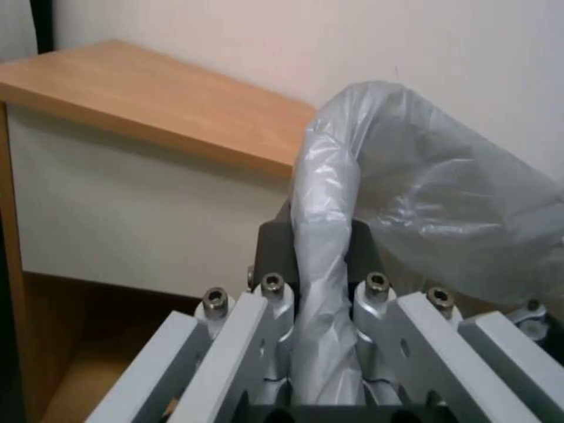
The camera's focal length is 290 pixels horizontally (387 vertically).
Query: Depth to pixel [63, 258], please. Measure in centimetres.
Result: Close to 30.3 centimetres.
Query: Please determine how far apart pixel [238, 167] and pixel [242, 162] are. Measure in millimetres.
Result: About 8 millimetres apart.
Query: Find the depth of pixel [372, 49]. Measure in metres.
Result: Somewhere near 0.592 metres.
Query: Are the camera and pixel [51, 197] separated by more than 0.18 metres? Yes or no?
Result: yes
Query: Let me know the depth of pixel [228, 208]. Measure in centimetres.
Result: It's 30.0 centimetres away.
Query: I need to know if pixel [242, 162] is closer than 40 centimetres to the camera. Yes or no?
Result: yes
